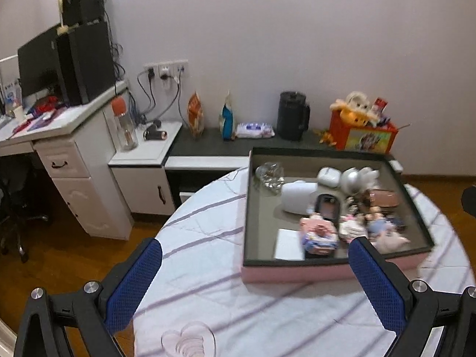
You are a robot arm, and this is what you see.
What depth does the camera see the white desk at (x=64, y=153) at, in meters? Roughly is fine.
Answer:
0.69 metres
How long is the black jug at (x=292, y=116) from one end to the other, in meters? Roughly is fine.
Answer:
0.25 metres
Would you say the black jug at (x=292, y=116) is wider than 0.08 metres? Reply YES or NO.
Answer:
YES
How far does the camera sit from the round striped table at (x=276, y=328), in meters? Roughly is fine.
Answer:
0.22 metres
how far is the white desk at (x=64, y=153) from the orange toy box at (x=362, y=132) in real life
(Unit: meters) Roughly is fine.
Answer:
1.35 metres
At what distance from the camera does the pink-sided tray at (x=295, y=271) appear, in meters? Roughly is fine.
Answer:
0.25 metres
